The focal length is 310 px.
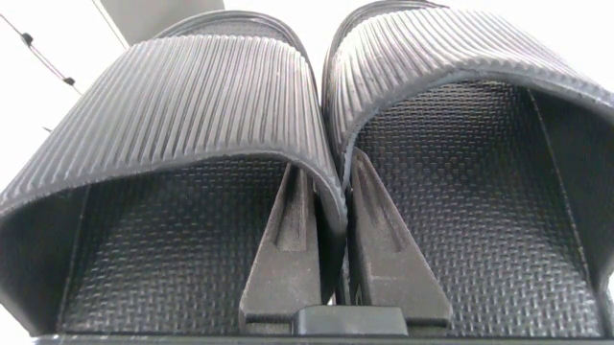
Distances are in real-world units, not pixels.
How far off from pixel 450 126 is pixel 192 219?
0.394 feet

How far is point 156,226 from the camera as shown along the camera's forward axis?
0.405 feet

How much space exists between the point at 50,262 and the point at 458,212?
151 mm

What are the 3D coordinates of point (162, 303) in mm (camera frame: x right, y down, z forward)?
(-50, 47, 111)

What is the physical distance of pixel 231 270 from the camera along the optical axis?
0.118 m

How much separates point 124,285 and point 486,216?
0.468 ft

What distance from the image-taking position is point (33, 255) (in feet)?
0.325

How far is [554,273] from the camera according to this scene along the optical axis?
119 mm

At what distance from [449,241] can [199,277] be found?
0.319 feet

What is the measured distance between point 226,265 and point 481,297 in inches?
3.75

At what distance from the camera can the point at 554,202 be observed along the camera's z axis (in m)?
0.129

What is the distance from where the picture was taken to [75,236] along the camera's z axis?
0.383 feet

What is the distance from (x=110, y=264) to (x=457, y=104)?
16.2 centimetres

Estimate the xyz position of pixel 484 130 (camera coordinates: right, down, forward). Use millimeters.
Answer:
(83, -19, 143)

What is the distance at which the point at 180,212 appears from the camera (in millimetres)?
127

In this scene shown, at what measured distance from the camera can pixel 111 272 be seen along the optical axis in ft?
0.376

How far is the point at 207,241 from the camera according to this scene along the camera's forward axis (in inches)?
4.81

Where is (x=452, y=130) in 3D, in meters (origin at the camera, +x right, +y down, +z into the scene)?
(0.068, -0.018, 0.143)
